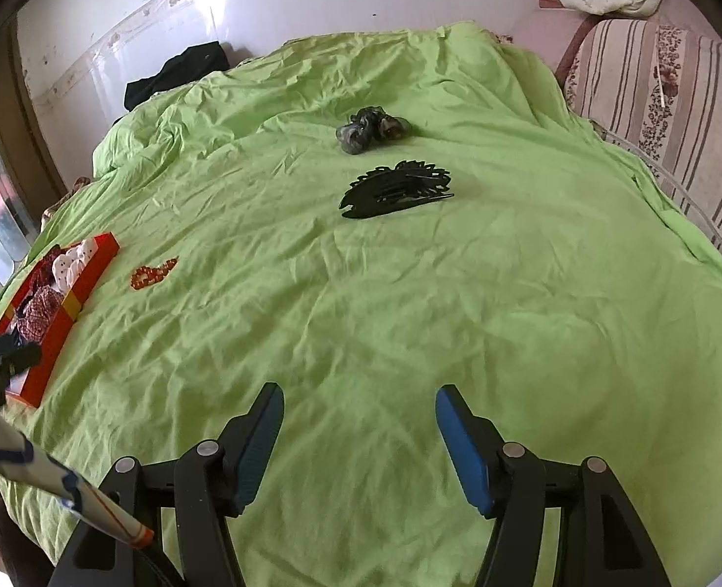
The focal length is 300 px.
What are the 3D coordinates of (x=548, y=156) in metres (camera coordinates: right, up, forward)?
(0.244, 0.183, 0.311)

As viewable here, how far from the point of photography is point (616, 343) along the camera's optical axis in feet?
0.482

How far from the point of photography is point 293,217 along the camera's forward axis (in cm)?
29.8

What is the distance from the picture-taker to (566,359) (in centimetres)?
14.9

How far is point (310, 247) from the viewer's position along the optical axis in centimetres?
25.9

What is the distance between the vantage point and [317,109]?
45.8 centimetres

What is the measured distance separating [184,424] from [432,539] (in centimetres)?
14.8

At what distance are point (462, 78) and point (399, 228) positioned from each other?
338 mm

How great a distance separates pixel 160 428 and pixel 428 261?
0.221 metres

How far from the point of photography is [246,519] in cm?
10.9

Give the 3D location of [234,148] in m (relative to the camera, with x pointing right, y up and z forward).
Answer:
(-0.222, 0.259, 0.457)

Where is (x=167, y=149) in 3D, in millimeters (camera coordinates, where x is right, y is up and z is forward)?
(-417, 321, 505)

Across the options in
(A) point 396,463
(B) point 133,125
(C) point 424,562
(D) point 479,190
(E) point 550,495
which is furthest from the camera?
(B) point 133,125

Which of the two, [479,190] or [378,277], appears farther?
[479,190]

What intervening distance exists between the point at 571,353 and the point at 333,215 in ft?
0.785

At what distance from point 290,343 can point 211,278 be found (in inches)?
4.63

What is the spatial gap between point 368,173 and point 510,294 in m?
0.182

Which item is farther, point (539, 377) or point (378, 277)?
point (378, 277)

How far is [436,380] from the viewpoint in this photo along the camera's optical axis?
157 mm

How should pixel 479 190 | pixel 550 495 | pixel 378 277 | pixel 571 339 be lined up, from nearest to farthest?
pixel 550 495 → pixel 571 339 → pixel 378 277 → pixel 479 190

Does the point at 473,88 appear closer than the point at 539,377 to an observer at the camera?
No

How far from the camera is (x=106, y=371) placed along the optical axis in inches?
7.20

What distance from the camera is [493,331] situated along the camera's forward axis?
174 mm
